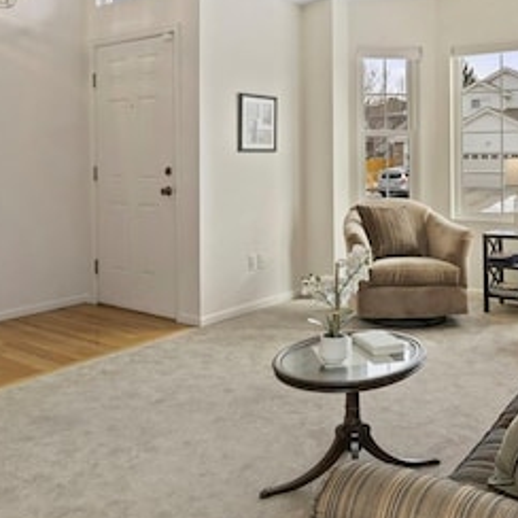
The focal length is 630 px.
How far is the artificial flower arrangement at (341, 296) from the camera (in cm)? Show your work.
Edge pixels: (357, 244), (324, 336)
Physical size ≈ 37.0 cm
Apparent size = √((357 - 324)² + (336 - 244)²) = 98 px
Distance = focal length × physical size / apparent size = 630 × 37.0 / 98 = 237.9 cm
